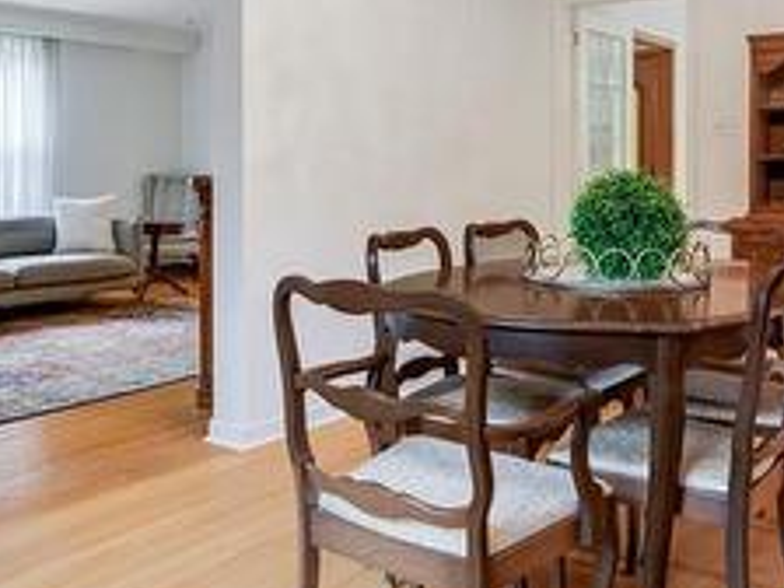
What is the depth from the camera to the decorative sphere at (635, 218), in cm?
233.0
